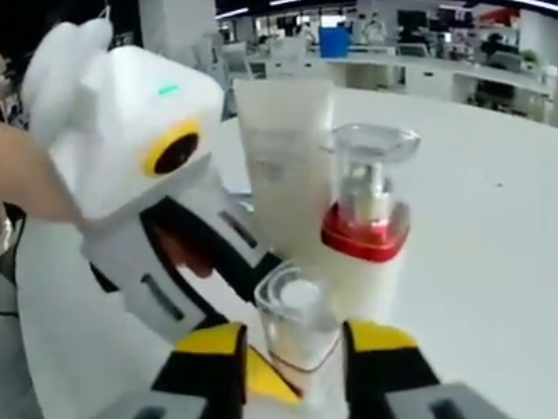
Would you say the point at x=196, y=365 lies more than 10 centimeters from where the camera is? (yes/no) No.
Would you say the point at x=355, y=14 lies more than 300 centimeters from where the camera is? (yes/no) Yes.
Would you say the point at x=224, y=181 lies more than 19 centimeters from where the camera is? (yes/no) Yes.
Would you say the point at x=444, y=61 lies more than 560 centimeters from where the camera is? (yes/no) No.
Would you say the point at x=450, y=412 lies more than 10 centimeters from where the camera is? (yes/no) No.
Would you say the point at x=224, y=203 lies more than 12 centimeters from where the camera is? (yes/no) Yes.
